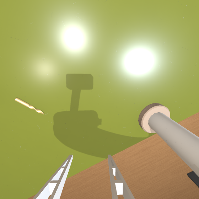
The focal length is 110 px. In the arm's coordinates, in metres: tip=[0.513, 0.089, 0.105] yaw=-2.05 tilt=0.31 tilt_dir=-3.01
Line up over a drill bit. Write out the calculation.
Drill bit: at (28, 105)
Spot straight below the gripper: (83, 101)
Error right in the picture ~ -0.123 m
Error up in the picture ~ 0.002 m
Picture right, in the arm's axes = (cos(yaw), sin(yaw)) = (cos(-2.05), sin(-2.05)) = (-0.461, -0.887)
Picture up, in the arm's axes = (-sin(yaw), cos(yaw)) = (0.887, -0.461)
Move = error right * picture right + error up * picture up = -0.123 * (-0.461, -0.887) + 0.002 * (0.887, -0.461) = (0.058, 0.108) m
Target = tip + move = (0.513, 0.089) + (0.058, 0.108) = (0.571, 0.197) m
Length of the move = sqrt(0.058**2 + 0.108**2) = 0.123 m
Lined up before moving (within 0.02 m)? 0.123 >= 0.02, so no
